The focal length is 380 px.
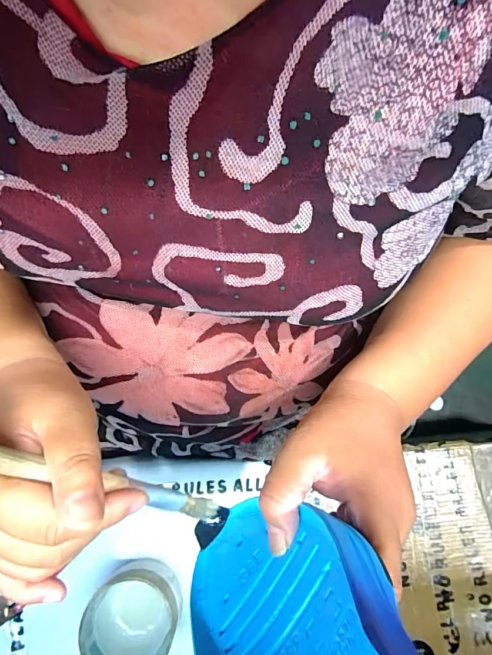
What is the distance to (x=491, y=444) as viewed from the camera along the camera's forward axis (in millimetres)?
443

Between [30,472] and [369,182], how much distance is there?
0.19 m

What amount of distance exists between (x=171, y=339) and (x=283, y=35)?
0.18 metres

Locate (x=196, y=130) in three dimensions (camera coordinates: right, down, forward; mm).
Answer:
(-21, -81, 157)

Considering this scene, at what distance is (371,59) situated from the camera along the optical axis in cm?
13.1

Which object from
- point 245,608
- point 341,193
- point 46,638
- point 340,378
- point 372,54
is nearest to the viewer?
point 372,54

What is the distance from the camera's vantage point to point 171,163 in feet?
0.54

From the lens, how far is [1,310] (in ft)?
0.78

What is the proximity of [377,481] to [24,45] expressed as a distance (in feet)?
0.81

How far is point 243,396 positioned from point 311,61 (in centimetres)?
21.2

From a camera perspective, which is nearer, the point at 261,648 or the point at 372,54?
the point at 372,54

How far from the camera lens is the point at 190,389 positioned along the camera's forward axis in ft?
0.91

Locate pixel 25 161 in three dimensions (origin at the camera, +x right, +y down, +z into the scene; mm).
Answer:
(-97, -73, 168)

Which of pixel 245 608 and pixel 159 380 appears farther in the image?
pixel 159 380

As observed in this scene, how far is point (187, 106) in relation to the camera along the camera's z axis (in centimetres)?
15.3

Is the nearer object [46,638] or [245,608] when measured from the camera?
[245,608]

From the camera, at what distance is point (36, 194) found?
0.18m

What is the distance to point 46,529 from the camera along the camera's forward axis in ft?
0.54

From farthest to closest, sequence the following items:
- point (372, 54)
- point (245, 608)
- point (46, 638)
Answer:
point (46, 638)
point (245, 608)
point (372, 54)

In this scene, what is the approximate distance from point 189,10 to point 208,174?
0.06m

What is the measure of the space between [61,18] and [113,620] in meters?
0.45

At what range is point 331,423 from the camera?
0.713 ft

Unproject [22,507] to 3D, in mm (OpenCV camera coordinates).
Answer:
(-97, 78, 162)
